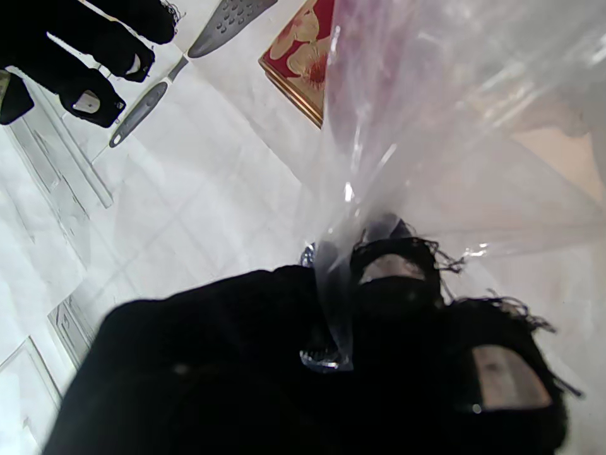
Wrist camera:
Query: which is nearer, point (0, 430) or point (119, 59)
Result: point (119, 59)
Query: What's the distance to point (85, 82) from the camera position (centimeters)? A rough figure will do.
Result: 18
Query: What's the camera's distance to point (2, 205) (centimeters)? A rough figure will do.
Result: 64
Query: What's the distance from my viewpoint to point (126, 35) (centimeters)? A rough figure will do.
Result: 18
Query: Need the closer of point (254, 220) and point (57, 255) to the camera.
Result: point (254, 220)
